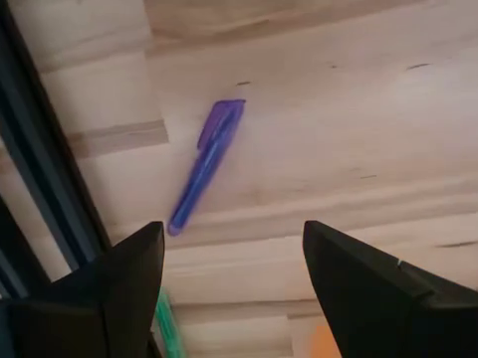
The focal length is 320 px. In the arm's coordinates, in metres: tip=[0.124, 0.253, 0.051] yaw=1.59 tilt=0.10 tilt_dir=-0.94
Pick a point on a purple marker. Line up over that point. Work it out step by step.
Purple marker: at (208, 163)
Spot straight below the gripper: (238, 166)
Offset right in the picture: about -0.016 m
Offset up in the picture: about 0.002 m
Picture right, in the arm's axes = (cos(yaw), sin(yaw)) = (cos(1.59), sin(1.59)) = (-0.019, 1.000)
Picture up, in the arm's axes = (-sin(yaw), cos(yaw)) = (-1.000, -0.019)
Move = offset right * picture right + offset up * picture up = -0.016 * (-0.019, 1.000) + 0.002 * (-1.000, -0.019) = (-0.002, -0.016) m
Goal = tip + move = (0.124, 0.253) + (-0.002, -0.016) = (0.122, 0.237) m
Distance to move = sqrt((-0.002)^2 + (-0.016)^2) = 0.016 m
Already lined up (within 0.02 m)? 0.016 < 0.02, so yes
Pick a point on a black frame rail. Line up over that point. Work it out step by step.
Black frame rail: at (16, 149)
Spot straight below the gripper: (238, 166)
Offset right in the picture: about -0.107 m
Offset up in the picture: about 0.015 m
Picture right, in the arm's axes = (cos(yaw), sin(yaw)) = (cos(1.59), sin(1.59)) = (-0.019, 1.000)
Picture up, in the arm's axes = (-sin(yaw), cos(yaw)) = (-1.000, -0.019)
Move = offset right * picture right + offset up * picture up = -0.107 * (-0.019, 1.000) + 0.015 * (-1.000, -0.019) = (-0.013, -0.107) m
Goal = tip + move = (0.124, 0.253) + (-0.013, -0.107) = (0.111, 0.146) m
Distance to move = sqrt((-0.013)^2 + (-0.107)^2) = 0.108 m
Already lined up (within 0.02 m)? 0.108 >= 0.02, so no
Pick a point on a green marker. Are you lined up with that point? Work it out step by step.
Green marker: at (168, 323)
Spot straight below the gripper: (238, 166)
Offset right in the picture: about -0.045 m
Offset up in the picture: about -0.117 m
Picture right, in the arm's axes = (cos(yaw), sin(yaw)) = (cos(1.59), sin(1.59)) = (-0.019, 1.000)
Picture up, in the arm's axes = (-sin(yaw), cos(yaw)) = (-1.000, -0.019)
Move = offset right * picture right + offset up * picture up = -0.045 * (-0.019, 1.000) + (-0.117) * (-1.000, -0.019) = (0.118, -0.043) m
Goal = tip + move = (0.124, 0.253) + (0.118, -0.043) = (0.242, 0.210) m
Distance to move = sqrt(0.118^2 + (-0.043)^2) = 0.126 m
Lined up (within 0.02 m)? 0.126 >= 0.02, so no
